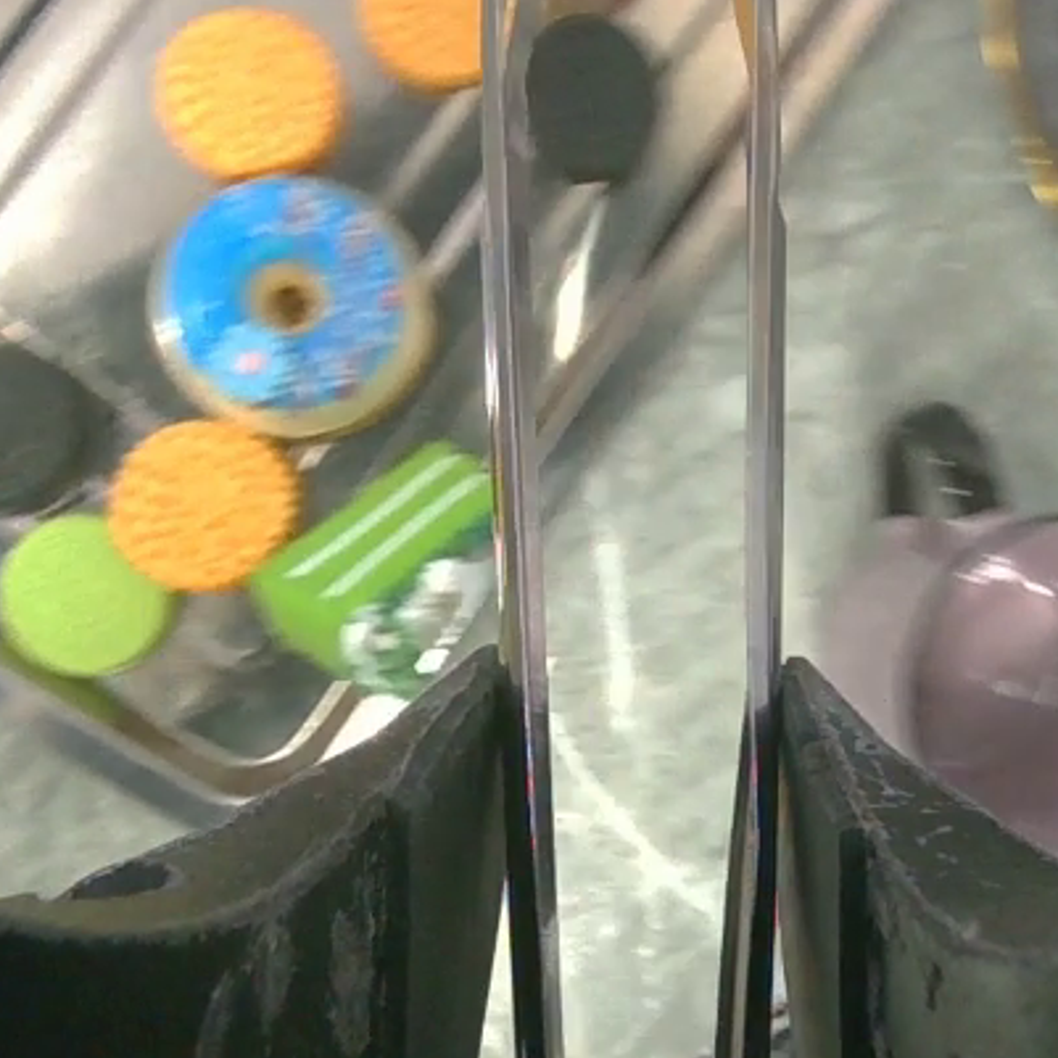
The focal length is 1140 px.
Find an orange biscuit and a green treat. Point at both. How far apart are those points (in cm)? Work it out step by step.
Orange biscuit: pixel (246, 83), depth ≈ 31.3 cm
Green treat: pixel (370, 592), depth ≈ 29.1 cm
Offset in the image plane ≈ 14.5 cm
Depth offset = 31.3 − 29.1 = 2.2 cm
Distance = √(offset in the image plane² + depth offset²) = √(14.5² + 2.2²) = 14.7 cm
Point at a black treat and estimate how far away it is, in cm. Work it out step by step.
Location: (589, 83)
Edges: (591, 17), (591, 183)
Size in the image = 183 − 17 = 166 px
Actual size ≈ 4.8 cm
Depth = focal length × actual size / size in the image = 1140 × 4.8 / 166 = 33.0 cm
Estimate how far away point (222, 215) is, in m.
0.297
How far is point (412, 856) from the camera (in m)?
0.097
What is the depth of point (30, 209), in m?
0.316
